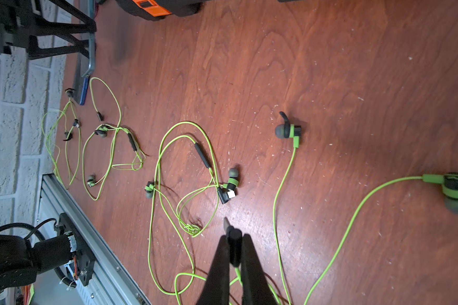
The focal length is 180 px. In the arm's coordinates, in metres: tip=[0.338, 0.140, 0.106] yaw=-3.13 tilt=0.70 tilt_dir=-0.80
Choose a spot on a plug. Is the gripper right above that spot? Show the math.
Plug: pixel (234, 241)
Where the gripper would land: (284, 201)
Gap right in the picture ≈ 0.004 m
Gap up in the picture ≈ 0.008 m (as if seen from straight overhead; perspective puts the point's pixel below the landing spot)
Picture right, in the arm's axes = (cos(yaw), sin(yaw)) = (cos(-3.13), sin(-3.13)) = (-1.000, -0.012)
Picture up, in the arm's axes = (-sin(yaw), cos(yaw)) = (0.012, -1.000)
Move = gap right * picture right + gap up * picture up = 0.004 * (-1.000, -0.012) + 0.008 * (0.012, -1.000) = (-0.004, -0.008) m
Target = tip + move = (0.338, 0.140) + (-0.004, -0.008) = (0.334, 0.132) m
Length of the move = sqrt((-0.004)^2 + (-0.008)^2) = 0.009 m
Lined up (within 0.02 m)? 0.009 < 0.02, so yes
